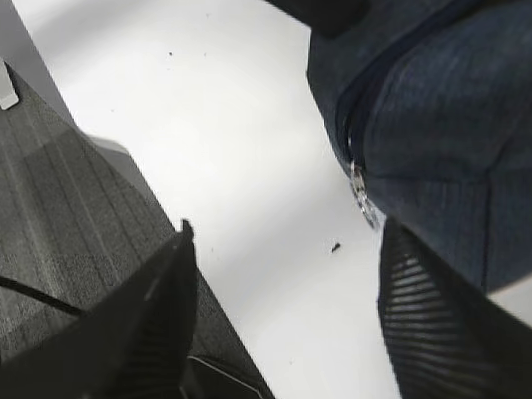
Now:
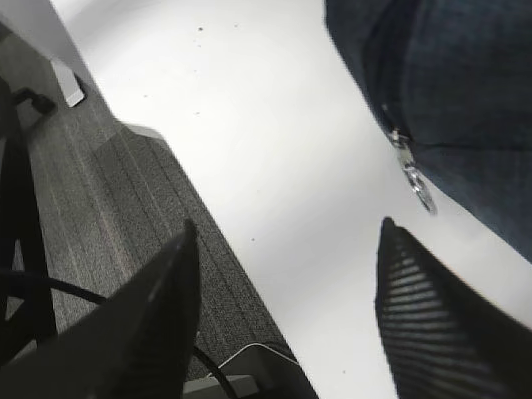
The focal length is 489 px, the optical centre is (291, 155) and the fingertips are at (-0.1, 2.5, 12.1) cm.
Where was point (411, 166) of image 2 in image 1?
[362, 190]
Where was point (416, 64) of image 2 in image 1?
[379, 117]
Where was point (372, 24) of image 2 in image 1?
[347, 84]
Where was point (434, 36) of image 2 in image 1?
[395, 101]
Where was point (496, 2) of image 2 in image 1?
[441, 85]
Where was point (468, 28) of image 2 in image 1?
[420, 98]
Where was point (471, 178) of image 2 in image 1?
[408, 202]
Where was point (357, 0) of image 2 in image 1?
[336, 63]
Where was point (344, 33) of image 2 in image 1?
[322, 86]
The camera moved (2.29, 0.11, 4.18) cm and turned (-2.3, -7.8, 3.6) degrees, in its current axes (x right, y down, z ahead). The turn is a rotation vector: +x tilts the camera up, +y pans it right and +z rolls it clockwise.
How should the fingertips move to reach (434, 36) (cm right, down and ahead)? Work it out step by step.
In image 1: (395, 101)
Lens distortion: small
Corrected for the turn = (395, 101) rotated by (2.3, 7.8, -3.6) degrees = (463, 70)
Disparity in y = 70 − 36 = 34 px
Pixels from centre = 70 − 155 = -85 px
Depth = (focal length × move down − pixels from centre × move ahead) / disparity = (489 × 0.11 − (-85) × 4.18) / 34 = (53.79 − (-355.3)) / 34 = 409.09 / 34 = 12.0 cm
Right of the camera = (x − centre x) × depth / focal length = (434 − 291) × 12.0 / 489 = 3.5 cm
Down from the camera = (y − centre y) × depth / focal length = (36 − 155) × 12.0 / 489 = -2.9 cm
From the fingertips = (right, down, depth) − fingertips = (3.5, -2.9, 12.0) − (-0.1, 2.5, 12.1) = (3.6, -5.4, -0.1) cm
Between the fingers? no
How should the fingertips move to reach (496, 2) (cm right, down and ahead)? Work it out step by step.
In image 1: (441, 85)
Lens distortion: small
Corrected for the turn = (441, 85) rotated by (2.3, 7.8, -3.6) degrees = (513, 48)
Disparity in y = 48 − 2 = 46 px
Pixels from centre = 48 − 155 = -107 px
Depth = (focal length × move down − pixels from centre × move ahead) / disparity = (489 × 0.11 − (-107) × 4.18) / 46 = (53.79 − (-447.26)) / 46 = 501.05 / 46 = 10.9 cm
Right of the camera = (x − centre x) × depth / focal length = (496 − 291) × 10.9 / 489 = 4.6 cm
Down from the camera = (y − centre y) × depth / focal length = (2 − 155) × 10.9 / 489 = -3.4 cm
From the fingertips = (right, down, depth) − fingertips = (4.6, -3.4, 10.9) − (-0.1, 2.5, 12.1) = (4.7, -5.9, -1.2) cm
Between the fingers? no
